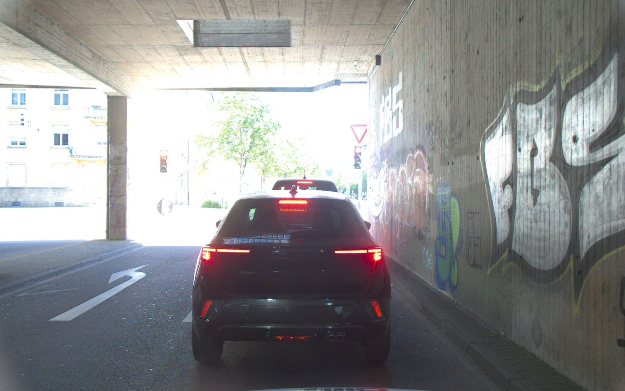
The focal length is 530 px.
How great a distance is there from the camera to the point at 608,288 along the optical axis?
3.75 meters

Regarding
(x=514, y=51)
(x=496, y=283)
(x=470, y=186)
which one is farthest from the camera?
(x=470, y=186)

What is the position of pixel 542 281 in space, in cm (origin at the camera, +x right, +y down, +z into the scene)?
(203, 77, 474)

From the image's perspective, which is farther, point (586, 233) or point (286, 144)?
point (286, 144)

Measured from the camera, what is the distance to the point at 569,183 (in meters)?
4.32

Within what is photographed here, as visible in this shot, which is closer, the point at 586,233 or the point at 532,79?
the point at 586,233

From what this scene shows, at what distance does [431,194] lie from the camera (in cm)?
865

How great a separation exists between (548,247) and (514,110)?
1.48 metres

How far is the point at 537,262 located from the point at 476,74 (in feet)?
8.39

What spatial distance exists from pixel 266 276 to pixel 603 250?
2.53 metres

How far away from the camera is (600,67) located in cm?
386

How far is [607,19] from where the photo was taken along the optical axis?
3788 millimetres

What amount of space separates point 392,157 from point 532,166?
23.1ft

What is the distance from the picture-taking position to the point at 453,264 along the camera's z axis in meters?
7.42

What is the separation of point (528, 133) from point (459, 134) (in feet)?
7.04

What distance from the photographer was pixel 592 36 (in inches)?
156

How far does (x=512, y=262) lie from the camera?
5421mm

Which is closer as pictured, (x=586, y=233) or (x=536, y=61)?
(x=586, y=233)

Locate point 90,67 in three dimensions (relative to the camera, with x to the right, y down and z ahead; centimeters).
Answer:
(-537, -280, 1242)

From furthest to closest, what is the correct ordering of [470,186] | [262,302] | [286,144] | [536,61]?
[286,144]
[470,186]
[536,61]
[262,302]

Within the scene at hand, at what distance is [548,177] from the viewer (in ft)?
15.3

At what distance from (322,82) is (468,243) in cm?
1088

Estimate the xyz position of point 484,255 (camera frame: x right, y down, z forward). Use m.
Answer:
(1.99, 0.72, 6.26)
